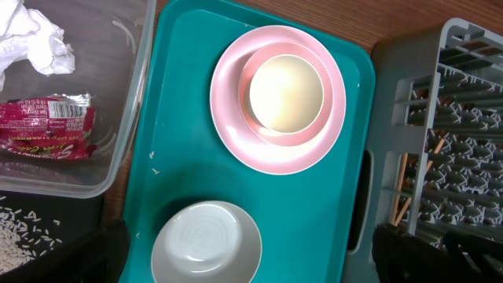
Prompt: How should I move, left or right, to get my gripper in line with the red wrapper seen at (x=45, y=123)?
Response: left

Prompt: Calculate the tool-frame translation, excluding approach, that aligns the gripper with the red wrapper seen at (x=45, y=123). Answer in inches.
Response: 8.1 inches to the left; 0.8 inches down

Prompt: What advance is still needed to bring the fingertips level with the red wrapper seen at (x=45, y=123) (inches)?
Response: 6.4 inches

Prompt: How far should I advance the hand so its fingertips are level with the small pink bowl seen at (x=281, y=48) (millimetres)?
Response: 233 millimetres

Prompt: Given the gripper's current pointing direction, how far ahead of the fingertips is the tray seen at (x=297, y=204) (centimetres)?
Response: 21.3 centimetres

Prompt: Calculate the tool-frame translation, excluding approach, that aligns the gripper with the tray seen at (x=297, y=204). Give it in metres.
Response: 0.063 metres to the right; 0.164 metres down

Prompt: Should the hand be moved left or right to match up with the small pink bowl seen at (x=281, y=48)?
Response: right

